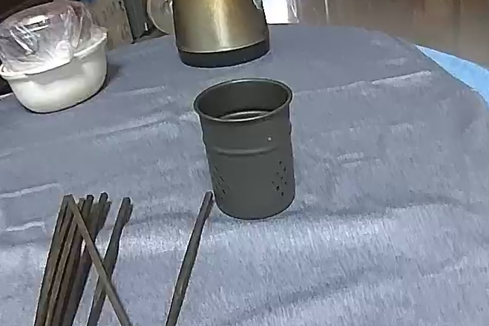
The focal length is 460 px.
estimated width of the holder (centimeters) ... 7.1
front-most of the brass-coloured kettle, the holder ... holder
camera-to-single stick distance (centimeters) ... 32.0
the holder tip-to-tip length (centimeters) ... 12.4
